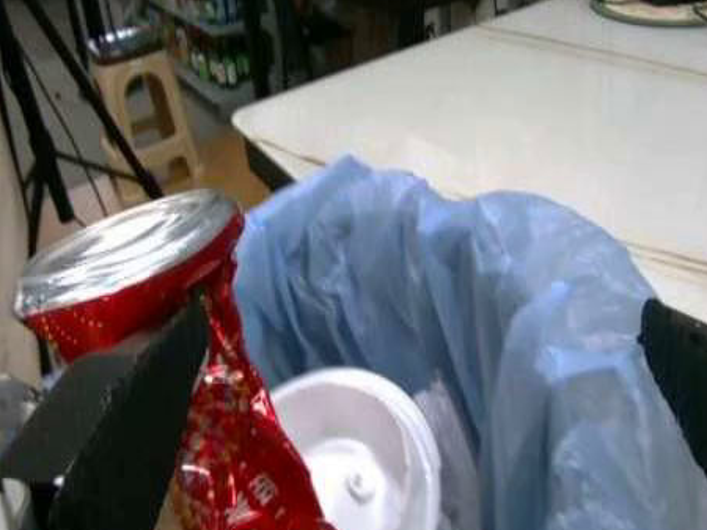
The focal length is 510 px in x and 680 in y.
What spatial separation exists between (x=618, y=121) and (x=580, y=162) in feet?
0.291

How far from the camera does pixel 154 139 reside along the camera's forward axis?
2.611 meters

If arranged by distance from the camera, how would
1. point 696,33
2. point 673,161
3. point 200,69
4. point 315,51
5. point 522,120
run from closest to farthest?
point 673,161 → point 522,120 → point 696,33 → point 315,51 → point 200,69

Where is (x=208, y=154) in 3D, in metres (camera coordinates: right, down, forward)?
(-0.739, -0.419, 2.639)

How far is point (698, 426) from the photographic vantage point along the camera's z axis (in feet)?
0.330

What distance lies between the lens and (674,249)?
36.7 centimetres

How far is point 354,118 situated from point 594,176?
0.277 meters

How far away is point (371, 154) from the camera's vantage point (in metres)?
0.537

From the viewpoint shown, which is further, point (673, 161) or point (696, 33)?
point (696, 33)

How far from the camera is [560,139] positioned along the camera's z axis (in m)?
0.512

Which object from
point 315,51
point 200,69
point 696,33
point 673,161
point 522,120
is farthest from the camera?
point 200,69

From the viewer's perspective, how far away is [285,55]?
2.693 m

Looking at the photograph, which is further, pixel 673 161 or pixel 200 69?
pixel 200 69

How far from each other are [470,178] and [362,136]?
146 mm

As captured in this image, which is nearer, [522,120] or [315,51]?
[522,120]

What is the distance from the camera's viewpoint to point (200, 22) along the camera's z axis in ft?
9.843

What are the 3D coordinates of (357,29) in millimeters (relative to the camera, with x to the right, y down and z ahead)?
(20, -790, 2316)

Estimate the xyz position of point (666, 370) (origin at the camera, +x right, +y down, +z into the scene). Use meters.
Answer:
(0.071, 0.018, 0.110)

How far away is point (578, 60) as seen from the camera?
663mm

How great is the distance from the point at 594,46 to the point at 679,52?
0.104 metres

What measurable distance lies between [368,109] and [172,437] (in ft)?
1.813

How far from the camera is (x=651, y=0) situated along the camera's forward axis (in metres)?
0.788

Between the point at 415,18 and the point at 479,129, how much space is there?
0.857m
